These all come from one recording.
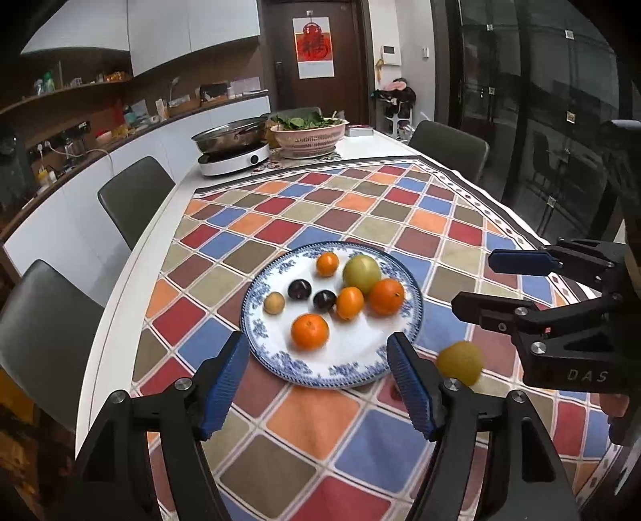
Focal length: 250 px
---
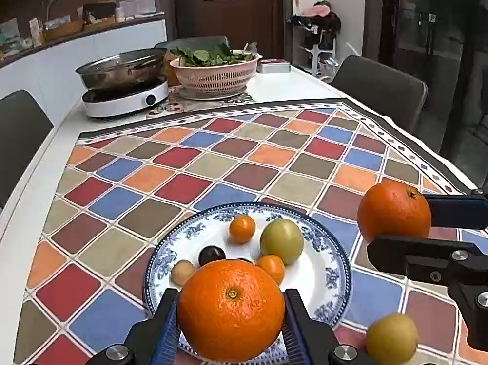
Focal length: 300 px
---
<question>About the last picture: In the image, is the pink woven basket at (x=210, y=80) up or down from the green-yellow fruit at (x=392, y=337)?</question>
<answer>up</answer>
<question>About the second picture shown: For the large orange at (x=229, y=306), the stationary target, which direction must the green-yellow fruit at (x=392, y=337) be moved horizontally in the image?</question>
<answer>left</answer>
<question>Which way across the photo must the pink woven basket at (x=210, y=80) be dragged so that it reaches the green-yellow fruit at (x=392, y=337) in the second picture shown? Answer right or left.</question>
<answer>right</answer>
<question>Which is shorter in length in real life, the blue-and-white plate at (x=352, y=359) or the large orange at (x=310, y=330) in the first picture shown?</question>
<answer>large orange</answer>
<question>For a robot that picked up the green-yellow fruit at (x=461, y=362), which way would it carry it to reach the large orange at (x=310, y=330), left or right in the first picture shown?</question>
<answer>left</answer>
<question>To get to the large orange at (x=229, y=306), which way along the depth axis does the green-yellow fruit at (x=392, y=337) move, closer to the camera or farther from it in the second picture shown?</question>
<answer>closer</answer>
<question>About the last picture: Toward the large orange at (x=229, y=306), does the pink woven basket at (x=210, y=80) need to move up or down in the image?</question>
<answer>down</answer>
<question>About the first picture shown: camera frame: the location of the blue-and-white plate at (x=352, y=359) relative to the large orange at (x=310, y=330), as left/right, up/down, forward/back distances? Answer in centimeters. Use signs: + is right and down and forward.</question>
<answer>4.2, 3.1, -0.1</answer>
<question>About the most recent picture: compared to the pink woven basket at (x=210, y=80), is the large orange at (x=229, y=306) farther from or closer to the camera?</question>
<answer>closer</answer>
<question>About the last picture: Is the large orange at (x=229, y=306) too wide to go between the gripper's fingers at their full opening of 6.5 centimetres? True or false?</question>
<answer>False</answer>
